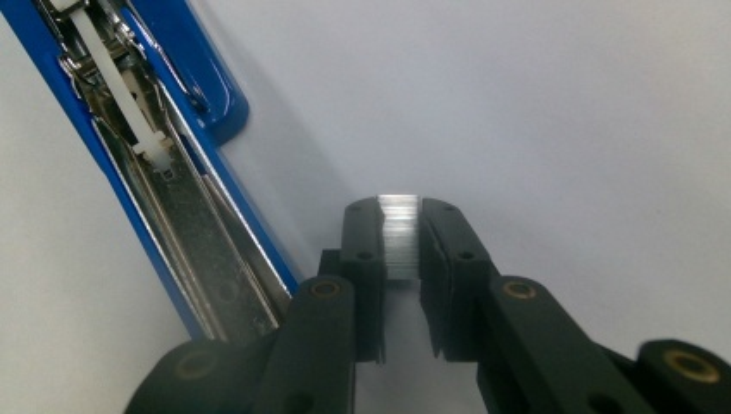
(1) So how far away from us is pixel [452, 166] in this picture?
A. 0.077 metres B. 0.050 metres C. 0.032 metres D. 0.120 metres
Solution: D
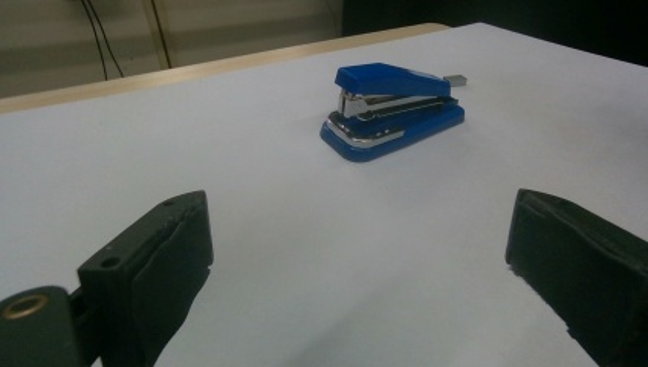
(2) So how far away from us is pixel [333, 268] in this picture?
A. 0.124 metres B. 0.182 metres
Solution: B
